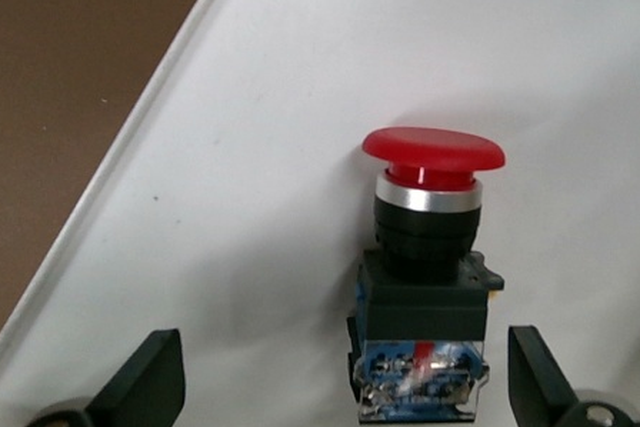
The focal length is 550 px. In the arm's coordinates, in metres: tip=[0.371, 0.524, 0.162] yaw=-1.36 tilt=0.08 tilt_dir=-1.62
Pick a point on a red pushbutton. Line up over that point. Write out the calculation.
Red pushbutton: at (427, 159)
Going straight down, the gripper lands at: (345, 337)
Gap right in the image ≈ 0.022 m
Gap up in the image ≈ 0.056 m
Image right, in the arm's axes = (cos(yaw), sin(yaw)) = (cos(-1.36), sin(-1.36)) = (0.209, -0.978)
Image up, in the arm's axes = (-sin(yaw), cos(yaw)) = (0.978, 0.209)
Move = gap right * image right + gap up * image up = 0.022 * (0.209, -0.978) + 0.056 * (0.978, 0.209) = (0.059, -0.010) m
Goal = tip + move = (0.371, 0.524) + (0.059, -0.010) = (0.430, 0.514) m
Distance to move = sqrt(0.059^2 + (-0.010)^2) = 0.060 m
Lined up to begin with (within 0.02 m)? 0.060 >= 0.02, so no
